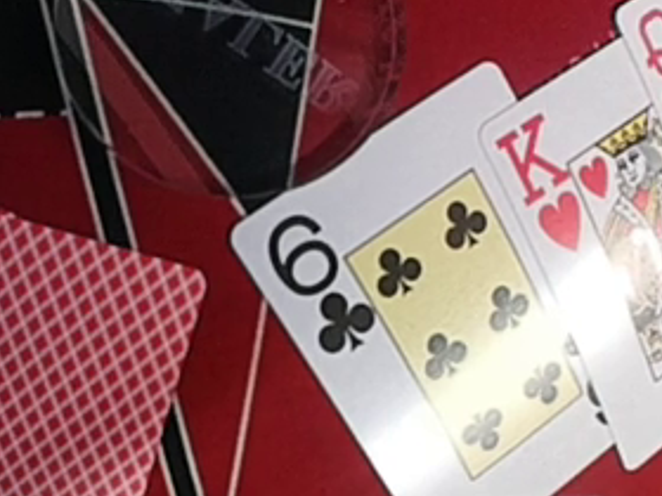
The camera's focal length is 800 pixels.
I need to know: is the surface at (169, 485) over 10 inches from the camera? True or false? False.
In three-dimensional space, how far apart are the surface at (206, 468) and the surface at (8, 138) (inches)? Somewhere around 2.8 inches.
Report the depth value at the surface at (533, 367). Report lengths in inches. Its depth is about 6.4 inches.
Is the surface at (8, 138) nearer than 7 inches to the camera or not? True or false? True.
